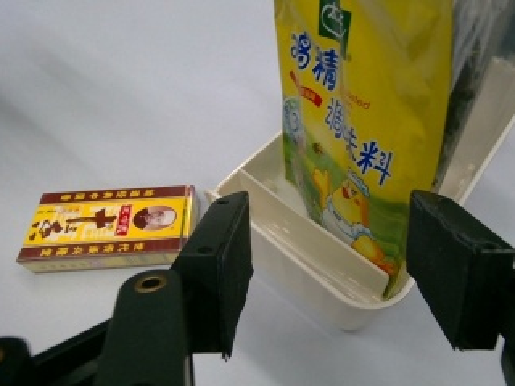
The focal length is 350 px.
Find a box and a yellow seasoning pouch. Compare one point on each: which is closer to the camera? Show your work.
Box: at (110, 229), depth ~ 26.1 cm
Yellow seasoning pouch: at (364, 49), depth ~ 14.1 cm
Depths: 14.1 < 26.1
Closer to the camera: yellow seasoning pouch
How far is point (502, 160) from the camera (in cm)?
34.1
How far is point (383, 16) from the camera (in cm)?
12.5
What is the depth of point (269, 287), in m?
0.26
